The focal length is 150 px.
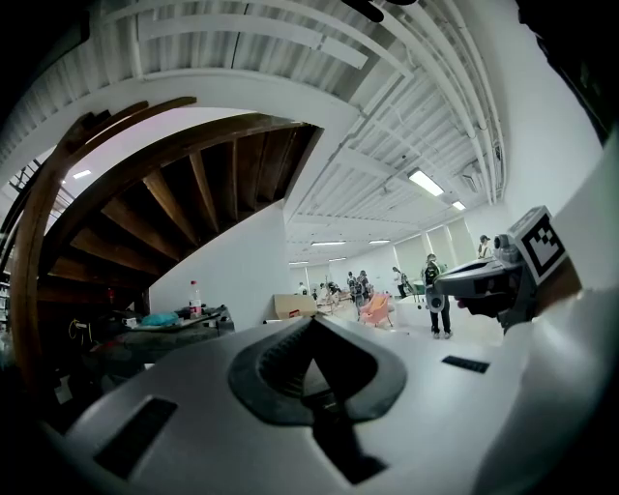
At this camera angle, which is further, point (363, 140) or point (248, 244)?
point (248, 244)

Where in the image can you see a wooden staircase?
(146, 194)

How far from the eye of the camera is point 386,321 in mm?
3388

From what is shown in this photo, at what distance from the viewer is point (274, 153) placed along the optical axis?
1198 mm

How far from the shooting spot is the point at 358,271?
6315 mm

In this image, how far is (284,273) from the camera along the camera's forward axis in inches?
76.89

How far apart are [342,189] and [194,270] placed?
2403mm

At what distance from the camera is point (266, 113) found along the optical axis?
78.1 cm

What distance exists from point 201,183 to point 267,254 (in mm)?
1208

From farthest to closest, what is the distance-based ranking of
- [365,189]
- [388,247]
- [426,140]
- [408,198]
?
[388,247] > [408,198] > [365,189] > [426,140]

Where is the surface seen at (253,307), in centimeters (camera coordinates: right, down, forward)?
(-66.4, 75.1, 163.5)

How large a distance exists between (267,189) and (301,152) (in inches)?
24.26

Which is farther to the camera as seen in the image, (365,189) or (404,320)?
(404,320)

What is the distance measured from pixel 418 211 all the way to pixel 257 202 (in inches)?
170.24

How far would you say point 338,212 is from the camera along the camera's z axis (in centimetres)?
316.2

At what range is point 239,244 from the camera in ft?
5.68

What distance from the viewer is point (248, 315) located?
1577mm

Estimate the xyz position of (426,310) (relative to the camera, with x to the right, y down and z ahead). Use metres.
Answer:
(2.598, 1.430, 2.555)
